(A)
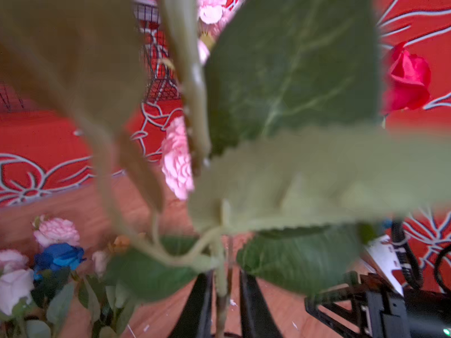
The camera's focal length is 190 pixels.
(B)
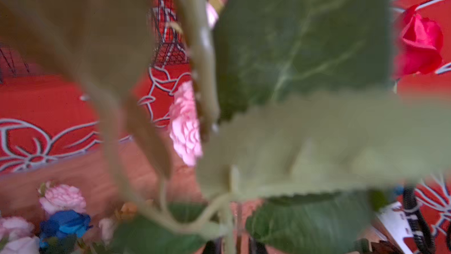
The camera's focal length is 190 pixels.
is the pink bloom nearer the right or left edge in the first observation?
left
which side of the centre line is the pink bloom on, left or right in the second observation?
left
